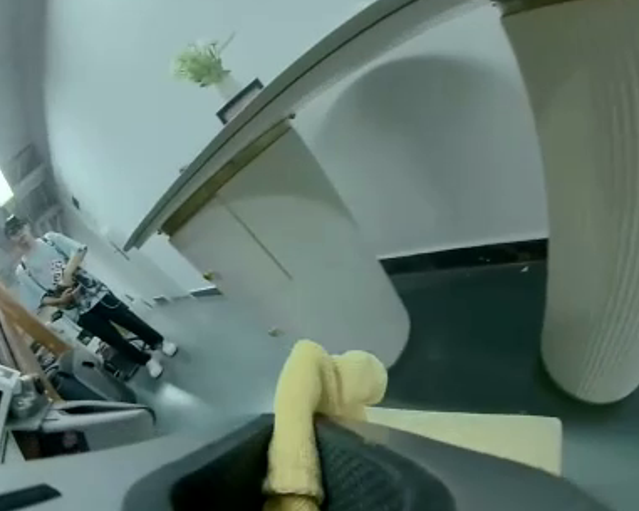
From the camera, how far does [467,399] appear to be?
1.829 feet

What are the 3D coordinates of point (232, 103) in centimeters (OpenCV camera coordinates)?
(-22.7, -42.3, 62.8)

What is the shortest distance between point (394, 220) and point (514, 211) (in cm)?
38.8

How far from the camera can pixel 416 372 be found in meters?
0.695

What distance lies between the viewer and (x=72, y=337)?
1.764m

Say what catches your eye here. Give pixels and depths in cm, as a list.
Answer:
- cloth [301,474]: 7.3 cm

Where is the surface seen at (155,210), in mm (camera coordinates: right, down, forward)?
(-236, -72, 326)

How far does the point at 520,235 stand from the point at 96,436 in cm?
103.4

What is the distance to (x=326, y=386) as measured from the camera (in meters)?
0.104

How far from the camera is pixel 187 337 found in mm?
1903

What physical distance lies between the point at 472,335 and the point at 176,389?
1.726 metres

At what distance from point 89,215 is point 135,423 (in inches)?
132.03

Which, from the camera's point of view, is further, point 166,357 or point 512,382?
point 166,357

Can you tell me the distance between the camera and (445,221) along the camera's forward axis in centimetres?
81.6

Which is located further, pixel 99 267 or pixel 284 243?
pixel 99 267

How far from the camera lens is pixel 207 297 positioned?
7.607ft

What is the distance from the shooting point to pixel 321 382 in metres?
0.104
